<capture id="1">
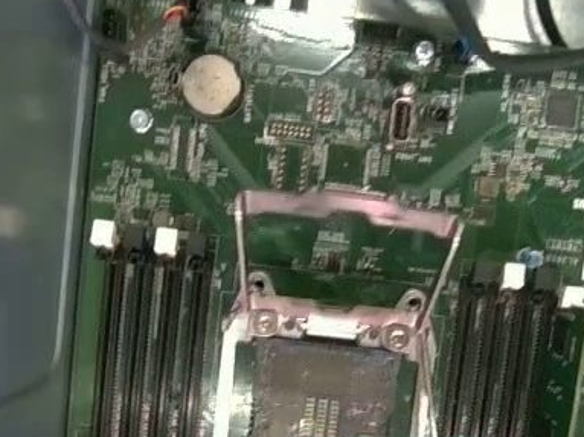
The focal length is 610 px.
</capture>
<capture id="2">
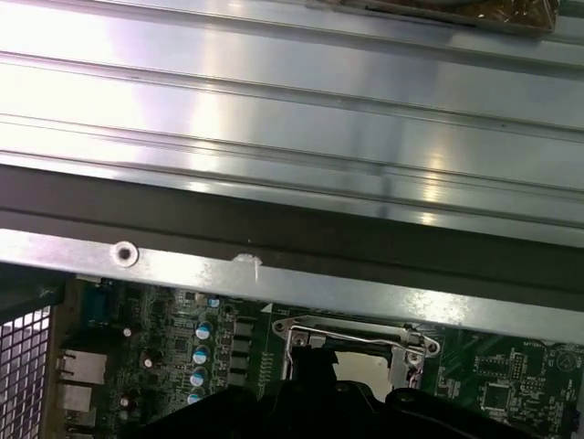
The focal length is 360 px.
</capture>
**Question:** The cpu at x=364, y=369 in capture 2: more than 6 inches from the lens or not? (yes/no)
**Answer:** Yes.

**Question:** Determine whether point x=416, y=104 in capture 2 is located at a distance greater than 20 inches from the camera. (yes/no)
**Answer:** No.

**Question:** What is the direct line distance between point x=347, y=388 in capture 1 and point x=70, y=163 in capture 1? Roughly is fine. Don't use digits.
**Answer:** Five inches.

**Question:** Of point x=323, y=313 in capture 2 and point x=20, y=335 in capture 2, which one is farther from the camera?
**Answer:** Point x=323, y=313 in capture 2.

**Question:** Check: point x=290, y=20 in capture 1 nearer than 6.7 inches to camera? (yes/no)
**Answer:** No.

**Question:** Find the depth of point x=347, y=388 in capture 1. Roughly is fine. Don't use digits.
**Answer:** Eight inches.

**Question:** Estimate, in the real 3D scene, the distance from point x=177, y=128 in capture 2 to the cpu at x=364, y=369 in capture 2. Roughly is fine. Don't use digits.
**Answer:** Seven inches.

